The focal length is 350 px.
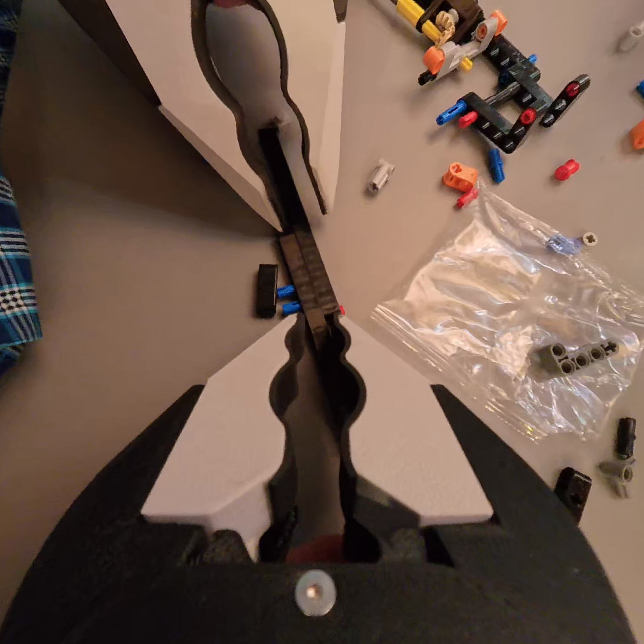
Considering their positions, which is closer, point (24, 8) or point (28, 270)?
point (28, 270)

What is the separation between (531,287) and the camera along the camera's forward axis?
0.558ft

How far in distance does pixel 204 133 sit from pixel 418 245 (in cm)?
10.4

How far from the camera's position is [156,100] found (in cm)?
12.8

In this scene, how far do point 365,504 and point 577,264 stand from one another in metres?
0.170

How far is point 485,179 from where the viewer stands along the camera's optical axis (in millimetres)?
187

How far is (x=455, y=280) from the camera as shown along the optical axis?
0.556 ft

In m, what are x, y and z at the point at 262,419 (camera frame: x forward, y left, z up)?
(0.081, 0.014, -0.024)

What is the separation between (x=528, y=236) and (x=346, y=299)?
96 mm

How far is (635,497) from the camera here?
0.145 m

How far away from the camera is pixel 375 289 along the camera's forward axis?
166mm

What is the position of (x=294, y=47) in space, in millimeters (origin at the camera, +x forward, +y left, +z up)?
(124, 9, 89)

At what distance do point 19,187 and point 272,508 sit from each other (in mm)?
195

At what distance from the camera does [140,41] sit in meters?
0.119

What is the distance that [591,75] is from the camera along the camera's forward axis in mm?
209

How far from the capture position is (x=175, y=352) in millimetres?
153

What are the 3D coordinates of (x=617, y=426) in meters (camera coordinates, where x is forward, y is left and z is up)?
(0.154, -0.132, -0.048)

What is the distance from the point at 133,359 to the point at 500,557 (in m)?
0.149

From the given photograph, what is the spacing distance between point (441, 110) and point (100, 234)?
0.184m
